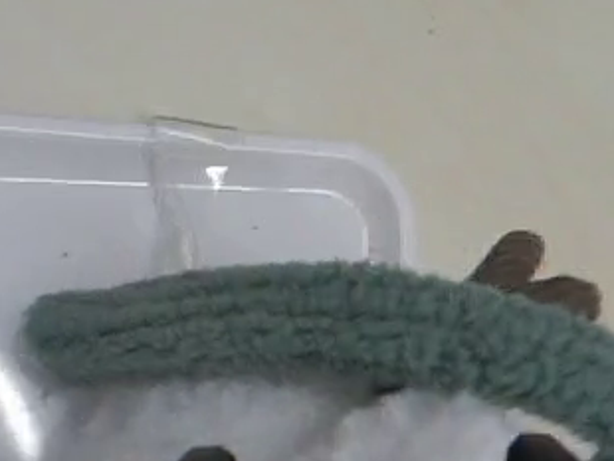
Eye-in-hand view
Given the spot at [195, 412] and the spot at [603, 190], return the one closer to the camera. the spot at [195, 412]
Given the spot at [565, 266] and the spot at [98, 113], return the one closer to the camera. the spot at [98, 113]
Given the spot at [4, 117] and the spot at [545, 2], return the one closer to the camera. the spot at [4, 117]
